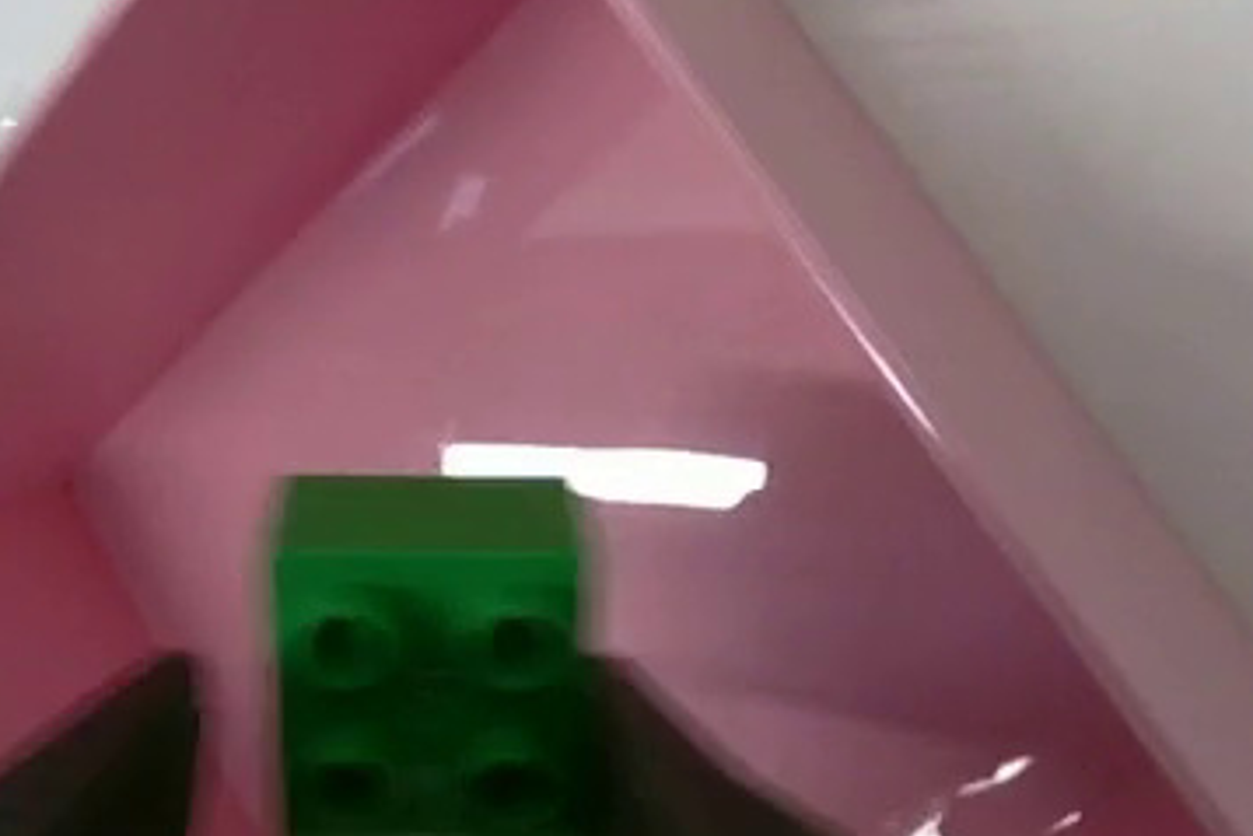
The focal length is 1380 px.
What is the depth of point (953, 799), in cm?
18.8
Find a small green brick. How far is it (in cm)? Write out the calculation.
Pixel: (435, 701)
Edges: (278, 678), (589, 678)
Size in pixels = 589 - 278 = 311 px
Actual size ≈ 2.9 cm
Depth = focal length · actual size / size in pixels = 1380 · 2.9 / 311 = 12.9 cm
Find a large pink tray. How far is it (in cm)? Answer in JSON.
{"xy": [453, 166], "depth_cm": 21.9}
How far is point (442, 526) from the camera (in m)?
0.131
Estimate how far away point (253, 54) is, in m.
0.184
